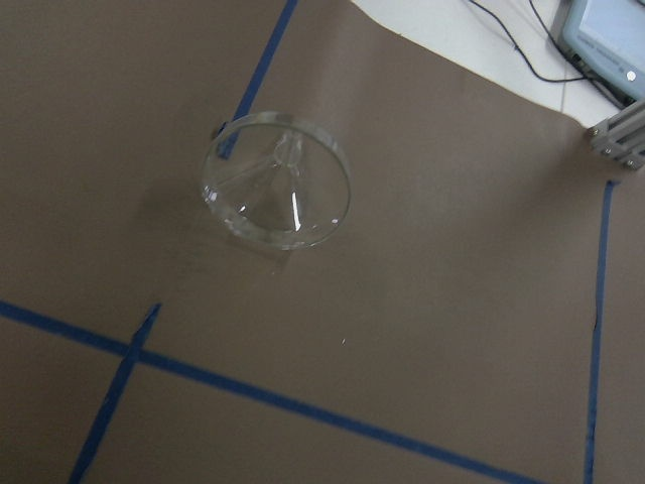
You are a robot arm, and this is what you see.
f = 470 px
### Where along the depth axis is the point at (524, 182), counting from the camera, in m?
0.491m.

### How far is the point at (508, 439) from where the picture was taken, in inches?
15.8in.

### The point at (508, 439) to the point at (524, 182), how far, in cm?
25.5cm.

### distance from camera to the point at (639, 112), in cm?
49.2cm.

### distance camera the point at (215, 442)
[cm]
33.4cm.

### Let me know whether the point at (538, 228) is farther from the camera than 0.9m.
No.

